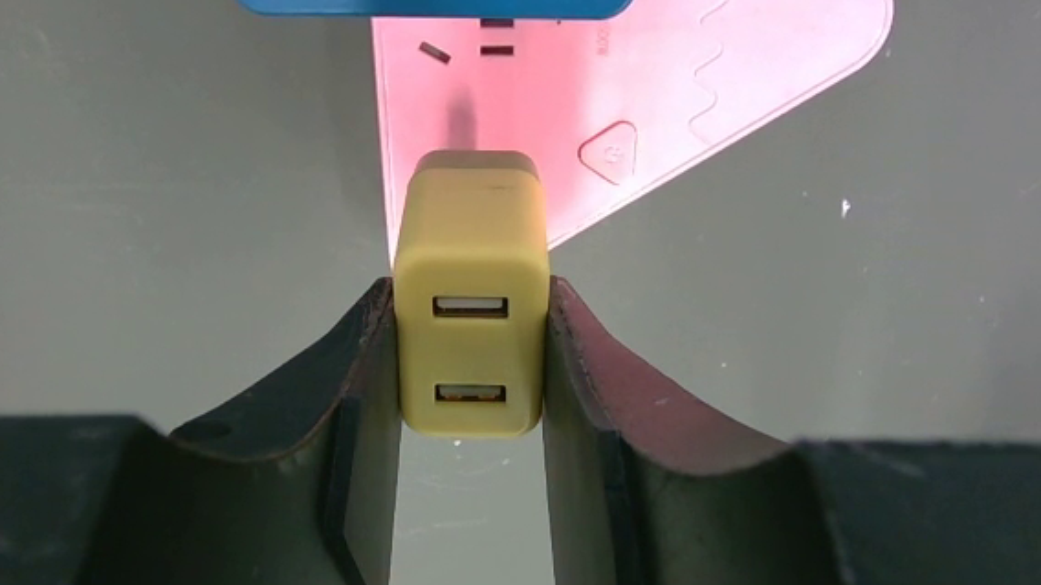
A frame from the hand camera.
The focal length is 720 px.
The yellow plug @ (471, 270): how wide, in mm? That'd be about 25 mm.
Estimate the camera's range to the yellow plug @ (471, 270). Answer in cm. Depth: 11.6 cm.
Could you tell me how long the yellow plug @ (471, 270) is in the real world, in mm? My estimate is 53 mm.
